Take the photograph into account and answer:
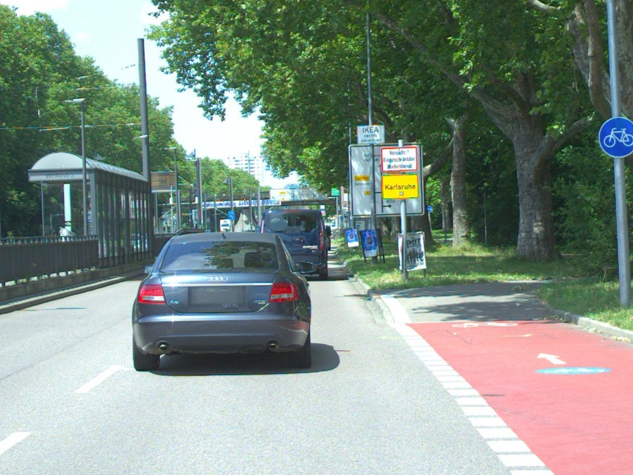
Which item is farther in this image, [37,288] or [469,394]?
[37,288]

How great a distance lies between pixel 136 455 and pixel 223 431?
154 cm

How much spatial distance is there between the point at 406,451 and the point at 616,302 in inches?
657

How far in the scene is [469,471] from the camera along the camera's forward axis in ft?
34.8

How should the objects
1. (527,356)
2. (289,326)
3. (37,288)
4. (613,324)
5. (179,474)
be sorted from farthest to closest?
(37,288)
(613,324)
(527,356)
(289,326)
(179,474)

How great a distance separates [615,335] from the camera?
22444 mm

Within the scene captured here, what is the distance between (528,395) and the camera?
15.0m

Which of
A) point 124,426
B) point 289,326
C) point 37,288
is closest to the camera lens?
point 124,426

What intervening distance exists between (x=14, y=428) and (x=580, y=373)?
20.5 ft

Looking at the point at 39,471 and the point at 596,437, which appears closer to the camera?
the point at 39,471

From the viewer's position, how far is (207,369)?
1831 centimetres

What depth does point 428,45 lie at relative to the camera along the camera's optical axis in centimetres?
5076

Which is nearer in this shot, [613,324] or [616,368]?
[616,368]

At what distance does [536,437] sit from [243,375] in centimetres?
563

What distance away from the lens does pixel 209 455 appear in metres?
11.4

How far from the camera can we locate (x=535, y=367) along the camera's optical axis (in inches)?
712

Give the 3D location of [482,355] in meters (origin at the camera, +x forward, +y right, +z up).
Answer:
(19.42, 1.85, -1.31)

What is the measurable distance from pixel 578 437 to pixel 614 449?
2.01ft

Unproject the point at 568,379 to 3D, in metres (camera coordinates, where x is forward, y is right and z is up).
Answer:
(16.43, 2.38, -1.33)

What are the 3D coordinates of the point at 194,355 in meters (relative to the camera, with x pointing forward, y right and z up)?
(17.40, -1.21, -1.17)

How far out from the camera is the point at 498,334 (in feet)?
76.5

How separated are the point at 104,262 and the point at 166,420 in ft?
109

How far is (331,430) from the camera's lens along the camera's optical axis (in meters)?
12.7
